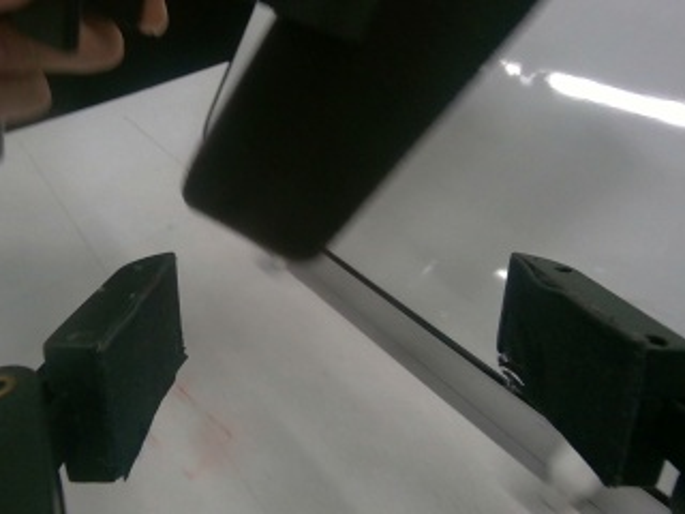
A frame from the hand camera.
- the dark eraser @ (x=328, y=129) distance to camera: 12 cm
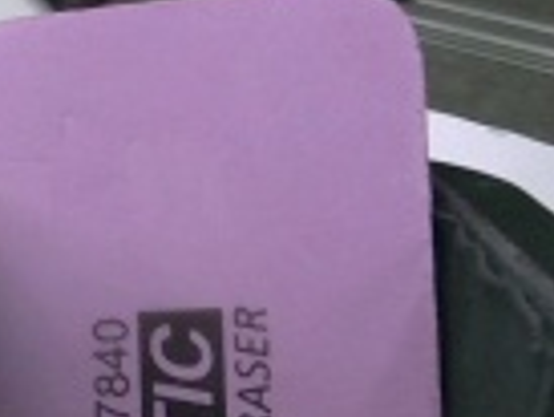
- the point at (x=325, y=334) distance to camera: 10 cm
